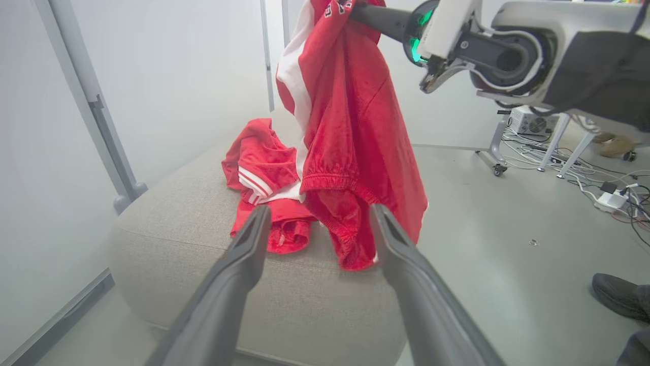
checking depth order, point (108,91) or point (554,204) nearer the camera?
point (108,91)
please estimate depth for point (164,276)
approximately 15.7 inches
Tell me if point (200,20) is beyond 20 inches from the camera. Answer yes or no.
yes
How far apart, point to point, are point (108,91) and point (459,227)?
approximately 46.7 inches
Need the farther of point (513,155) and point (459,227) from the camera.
point (513,155)
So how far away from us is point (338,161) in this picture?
approximately 9.5 inches
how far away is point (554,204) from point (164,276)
approximately 57.2 inches
